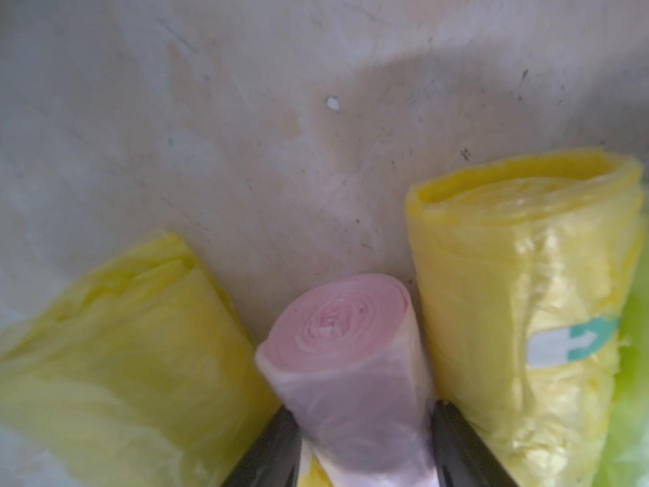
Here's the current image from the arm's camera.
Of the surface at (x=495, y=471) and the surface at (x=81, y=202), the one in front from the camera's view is the surface at (x=495, y=471).
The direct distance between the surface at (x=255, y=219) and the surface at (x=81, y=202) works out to 54 millimeters.
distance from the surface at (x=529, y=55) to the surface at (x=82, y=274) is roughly 159 millimeters
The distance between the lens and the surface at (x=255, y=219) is 97 millimeters.
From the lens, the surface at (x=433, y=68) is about 78 millimeters away.
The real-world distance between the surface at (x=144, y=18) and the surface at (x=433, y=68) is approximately 78 millimeters.
